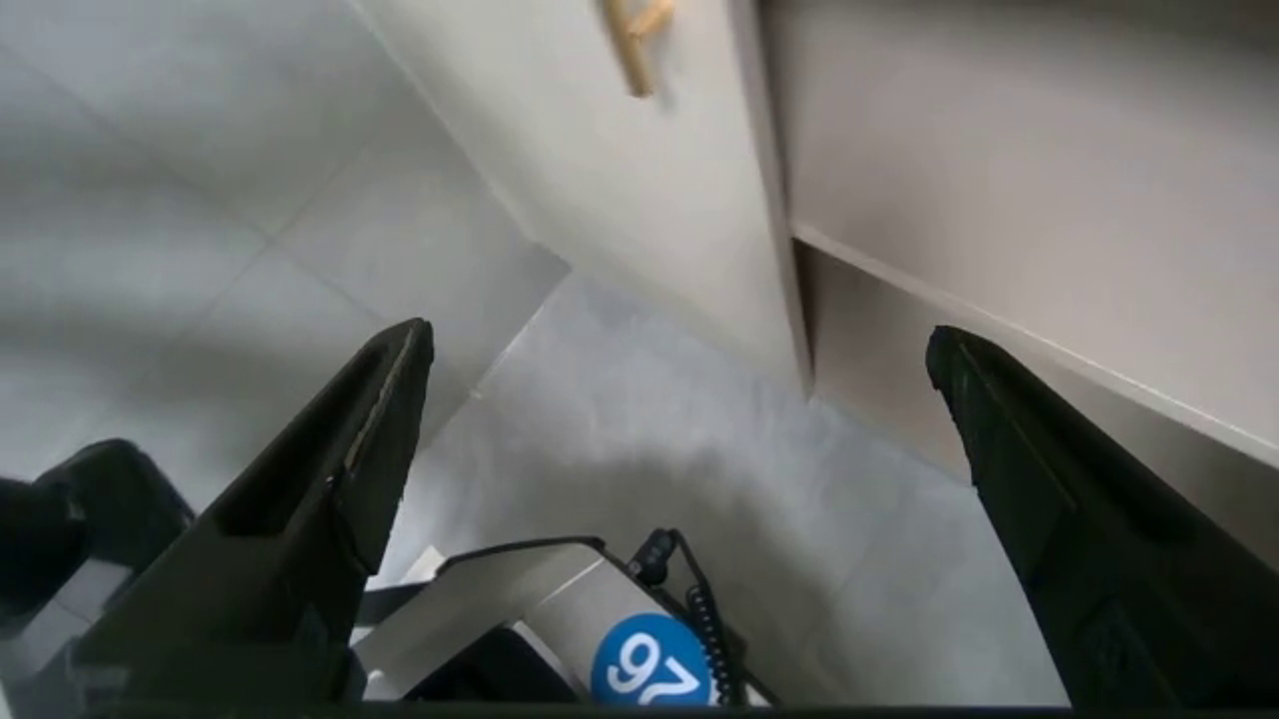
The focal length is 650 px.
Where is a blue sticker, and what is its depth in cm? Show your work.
Pixel: (650, 672)
Edges: (596, 658), (706, 660)
Apparent size = √((706 - 596)² + (660 - 658)²) = 110 px
Real size ≈ 9.1 cm
Depth = focal length × real size / apparent size = 650 × 9.1 / 110 = 53.8 cm
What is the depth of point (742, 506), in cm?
77.6
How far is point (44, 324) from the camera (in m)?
0.56
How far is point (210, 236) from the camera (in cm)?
60.5
